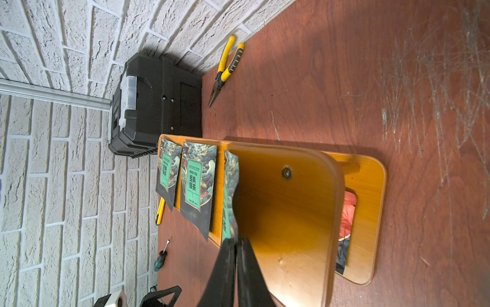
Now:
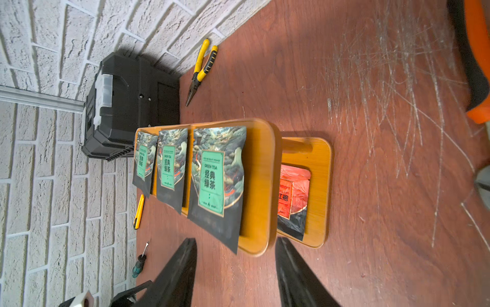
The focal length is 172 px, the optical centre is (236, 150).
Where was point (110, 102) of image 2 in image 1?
[134, 104]
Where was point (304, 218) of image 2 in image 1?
[346, 248]
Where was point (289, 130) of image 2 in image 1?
[329, 143]
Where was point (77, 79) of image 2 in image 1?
[104, 79]
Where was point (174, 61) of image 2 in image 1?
[197, 60]
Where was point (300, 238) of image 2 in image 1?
[340, 271]
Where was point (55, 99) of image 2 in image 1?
[85, 98]
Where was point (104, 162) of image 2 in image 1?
[129, 158]
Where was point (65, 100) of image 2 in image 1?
[93, 99]
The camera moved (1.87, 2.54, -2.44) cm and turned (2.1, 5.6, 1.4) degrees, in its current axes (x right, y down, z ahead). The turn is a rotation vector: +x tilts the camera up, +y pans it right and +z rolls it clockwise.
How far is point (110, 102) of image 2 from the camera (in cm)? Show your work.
Same point in image 1: (134, 104)
Lens distortion: small
With the camera's turn undone = (134, 104) rotated by (-2.1, -5.6, -1.4) degrees = (110, 111)
Shift in y = 111 - 102 = 9 px, too small to triangulate
Depth by eye: about 38.6 cm
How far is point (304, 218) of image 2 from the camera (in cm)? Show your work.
Same point in image 1: (346, 248)
Lens distortion: small, but non-square pixels can throw off triangulation
Depth by eye: about 23.2 cm
